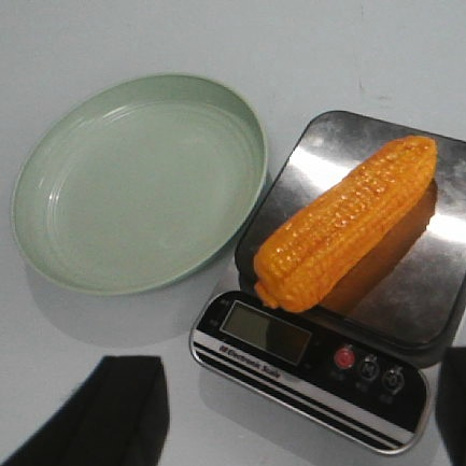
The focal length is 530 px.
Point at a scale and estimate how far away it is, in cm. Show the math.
Pixel: (351, 363)
Edges: (256, 212), (462, 315)
Apparent span = √((462 − 256)² + (315 − 212)²) = 230 px
Physical span ≈ 14.2 cm
Depth = focal length × physical span ÷ apparent span = 530 × 14.2 ÷ 230 = 32.7 cm
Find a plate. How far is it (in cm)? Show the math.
Pixel: (143, 182)
Edges: (47, 277), (233, 91)
Apparent span = √((233 − 47)² + (277 − 91)²) = 263 px
Physical span ≈ 19.6 cm
Depth = focal length × physical span ÷ apparent span = 530 × 19.6 ÷ 263 = 39.5 cm
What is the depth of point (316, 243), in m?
0.284
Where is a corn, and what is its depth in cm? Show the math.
Pixel: (325, 239)
Edges: (262, 301), (426, 136)
Apparent span = √((426 − 262)² + (301 − 136)²) = 233 px
Physical span ≈ 13.6 cm
Depth = focal length × physical span ÷ apparent span = 530 × 13.6 ÷ 233 = 30.9 cm
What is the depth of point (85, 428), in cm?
8.7
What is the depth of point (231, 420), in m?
0.326
